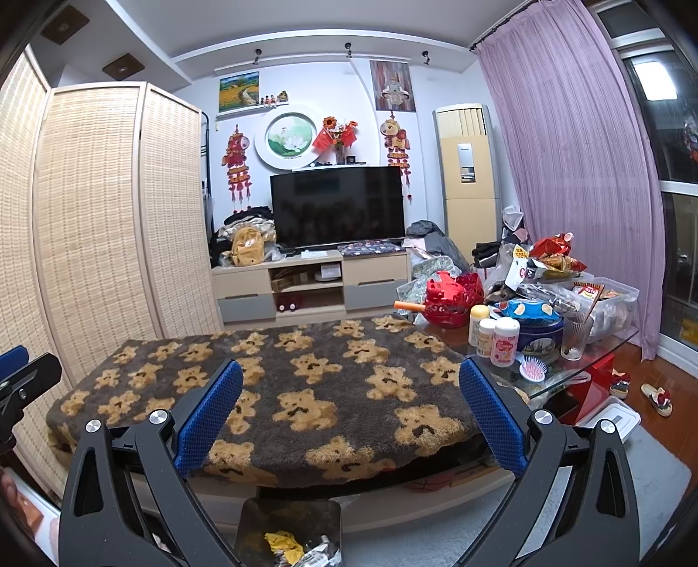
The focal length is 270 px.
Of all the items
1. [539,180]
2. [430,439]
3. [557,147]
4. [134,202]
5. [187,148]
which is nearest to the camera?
[430,439]

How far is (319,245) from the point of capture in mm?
2140

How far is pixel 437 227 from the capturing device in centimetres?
218.1

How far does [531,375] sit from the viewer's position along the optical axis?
1.465 feet

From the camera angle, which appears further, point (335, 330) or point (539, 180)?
point (539, 180)

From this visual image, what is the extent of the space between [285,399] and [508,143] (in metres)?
2.436

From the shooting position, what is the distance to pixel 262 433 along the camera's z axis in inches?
15.40

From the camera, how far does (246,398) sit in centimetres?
49.0

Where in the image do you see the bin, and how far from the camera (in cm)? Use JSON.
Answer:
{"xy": [306, 515], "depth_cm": 35.7}

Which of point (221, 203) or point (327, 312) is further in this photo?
point (221, 203)

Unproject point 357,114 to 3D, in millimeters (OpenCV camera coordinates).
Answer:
(85, -1563, 2082)

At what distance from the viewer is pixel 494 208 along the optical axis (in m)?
1.816

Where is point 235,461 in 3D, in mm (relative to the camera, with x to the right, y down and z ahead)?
(-178, 275, 331)

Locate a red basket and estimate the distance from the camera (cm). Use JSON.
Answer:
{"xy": [454, 296], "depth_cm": 73.2}

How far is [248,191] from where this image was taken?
2.150 metres

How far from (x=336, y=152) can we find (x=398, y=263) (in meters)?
1.152

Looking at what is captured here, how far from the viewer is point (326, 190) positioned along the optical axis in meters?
2.080

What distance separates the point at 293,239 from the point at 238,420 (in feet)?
5.931

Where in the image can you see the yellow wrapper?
(284, 544)

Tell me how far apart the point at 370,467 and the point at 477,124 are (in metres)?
2.282

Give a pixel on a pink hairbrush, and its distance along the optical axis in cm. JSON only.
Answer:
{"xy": [532, 369], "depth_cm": 46.1}
